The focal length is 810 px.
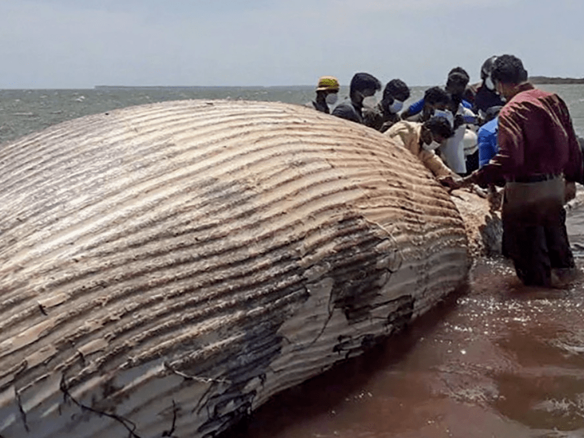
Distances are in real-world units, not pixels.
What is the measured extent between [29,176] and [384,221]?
1.81 metres

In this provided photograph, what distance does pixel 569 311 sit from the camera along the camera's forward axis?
17.3ft

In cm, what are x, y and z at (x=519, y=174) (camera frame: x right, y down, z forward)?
(162, -32, 573)

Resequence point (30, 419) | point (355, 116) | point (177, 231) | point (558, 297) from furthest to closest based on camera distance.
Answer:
point (355, 116)
point (558, 297)
point (177, 231)
point (30, 419)

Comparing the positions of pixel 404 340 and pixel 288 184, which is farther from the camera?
pixel 404 340

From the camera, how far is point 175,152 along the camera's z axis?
147 inches

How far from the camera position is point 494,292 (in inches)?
224

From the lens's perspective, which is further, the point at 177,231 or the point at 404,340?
the point at 404,340

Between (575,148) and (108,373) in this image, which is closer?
(108,373)

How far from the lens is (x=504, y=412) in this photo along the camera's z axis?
3824 millimetres

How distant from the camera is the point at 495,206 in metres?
6.76

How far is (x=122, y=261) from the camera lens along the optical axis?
3.17m

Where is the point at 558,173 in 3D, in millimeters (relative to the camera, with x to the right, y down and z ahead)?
(1926, -325, 5801)

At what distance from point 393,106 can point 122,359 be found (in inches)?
279

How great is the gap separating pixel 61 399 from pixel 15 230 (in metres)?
0.73

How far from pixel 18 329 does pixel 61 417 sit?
348 millimetres

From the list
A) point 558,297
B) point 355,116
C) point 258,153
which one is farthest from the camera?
point 355,116

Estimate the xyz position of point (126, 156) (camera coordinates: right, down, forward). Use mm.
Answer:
(-743, -279, 3630)

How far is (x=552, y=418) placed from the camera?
12.3 ft

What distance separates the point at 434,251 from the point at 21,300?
263 centimetres

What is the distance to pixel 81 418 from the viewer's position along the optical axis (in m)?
2.89

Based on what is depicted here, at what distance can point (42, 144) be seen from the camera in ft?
12.6

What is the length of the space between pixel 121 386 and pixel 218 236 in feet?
2.55
